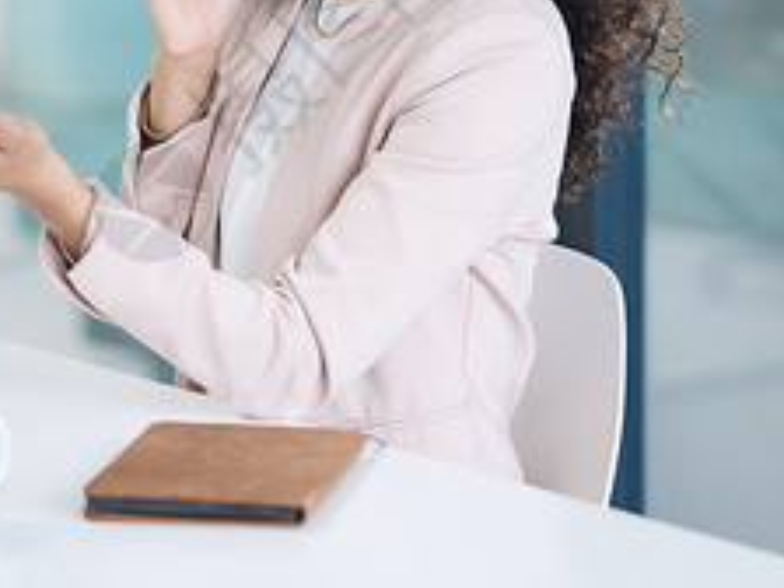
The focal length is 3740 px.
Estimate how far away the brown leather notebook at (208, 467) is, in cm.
234.6
